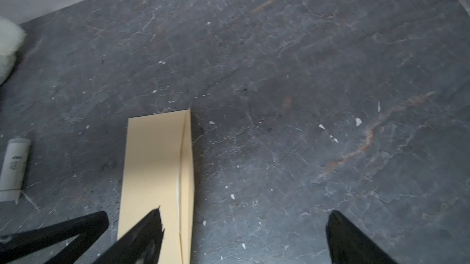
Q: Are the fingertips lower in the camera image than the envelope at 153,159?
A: yes
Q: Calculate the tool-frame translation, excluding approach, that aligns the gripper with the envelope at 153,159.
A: 0.140 metres left and 0.101 metres down
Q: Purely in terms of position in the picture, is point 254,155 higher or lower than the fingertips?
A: higher
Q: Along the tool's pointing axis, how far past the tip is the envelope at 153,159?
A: about 0.166 metres
